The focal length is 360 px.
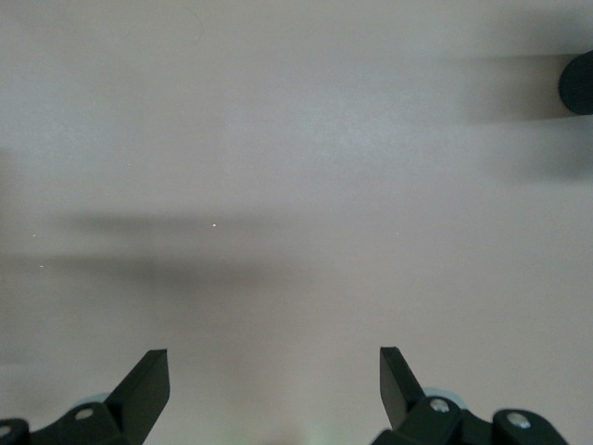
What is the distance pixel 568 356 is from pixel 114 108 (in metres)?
0.912

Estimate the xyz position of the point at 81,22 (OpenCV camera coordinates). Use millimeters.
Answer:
(-345, -319, 563)

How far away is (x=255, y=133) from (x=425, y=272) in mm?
379

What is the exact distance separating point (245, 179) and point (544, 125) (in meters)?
0.505

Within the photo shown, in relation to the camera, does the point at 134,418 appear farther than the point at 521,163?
No

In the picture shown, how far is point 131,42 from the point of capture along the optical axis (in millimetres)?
567

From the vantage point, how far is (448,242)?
62.1cm

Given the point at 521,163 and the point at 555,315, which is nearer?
the point at 521,163

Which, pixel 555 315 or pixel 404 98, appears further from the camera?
pixel 555 315

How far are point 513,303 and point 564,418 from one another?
25.8cm

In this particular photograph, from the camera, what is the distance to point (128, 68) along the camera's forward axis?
574 millimetres

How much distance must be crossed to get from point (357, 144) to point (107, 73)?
1.381ft

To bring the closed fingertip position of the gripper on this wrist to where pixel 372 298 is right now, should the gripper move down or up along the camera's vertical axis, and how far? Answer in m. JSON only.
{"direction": "down", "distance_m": 0.073}

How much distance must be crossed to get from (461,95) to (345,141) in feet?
0.668

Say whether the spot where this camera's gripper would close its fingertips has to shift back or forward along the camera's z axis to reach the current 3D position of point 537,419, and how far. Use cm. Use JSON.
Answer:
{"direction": "back", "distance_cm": 7.0}

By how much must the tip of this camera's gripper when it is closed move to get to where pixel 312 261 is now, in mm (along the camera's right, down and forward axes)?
(35, 6, 462)

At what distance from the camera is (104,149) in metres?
0.594

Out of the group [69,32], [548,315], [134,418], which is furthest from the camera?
[548,315]

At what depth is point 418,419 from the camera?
0.337ft

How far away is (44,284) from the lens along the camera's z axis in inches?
24.82

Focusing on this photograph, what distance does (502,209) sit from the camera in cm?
61.2

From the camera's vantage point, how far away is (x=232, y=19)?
56.3cm

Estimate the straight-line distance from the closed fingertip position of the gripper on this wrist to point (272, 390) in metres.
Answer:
0.562

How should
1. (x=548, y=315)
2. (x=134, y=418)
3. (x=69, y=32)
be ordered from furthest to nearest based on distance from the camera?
(x=548, y=315) > (x=69, y=32) > (x=134, y=418)

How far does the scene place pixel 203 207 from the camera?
2.002 ft

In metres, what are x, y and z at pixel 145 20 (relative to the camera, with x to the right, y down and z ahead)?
(-0.244, -0.322, 0.562)

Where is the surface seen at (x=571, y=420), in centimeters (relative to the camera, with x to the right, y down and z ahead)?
(51.6, 37.2, 67.6)
